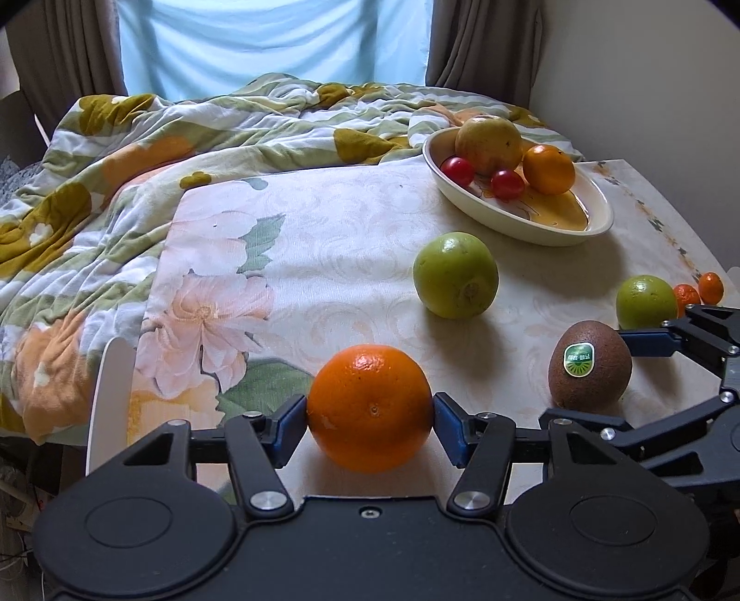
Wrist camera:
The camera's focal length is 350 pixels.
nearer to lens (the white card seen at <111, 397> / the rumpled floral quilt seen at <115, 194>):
white card
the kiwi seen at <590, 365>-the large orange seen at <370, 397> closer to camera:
large orange
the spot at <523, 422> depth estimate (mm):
172
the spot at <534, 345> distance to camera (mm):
203
